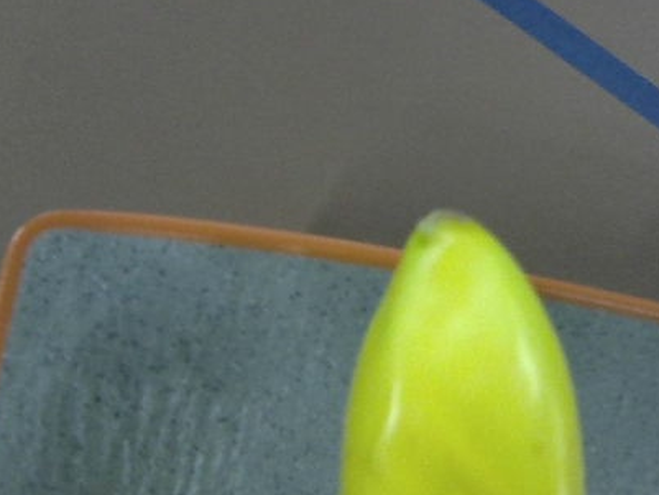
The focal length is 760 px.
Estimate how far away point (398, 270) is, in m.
0.15
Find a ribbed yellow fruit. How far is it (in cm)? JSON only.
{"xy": [462, 482], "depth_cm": 12.7}
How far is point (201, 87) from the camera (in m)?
0.21
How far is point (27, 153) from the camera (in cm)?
20.5
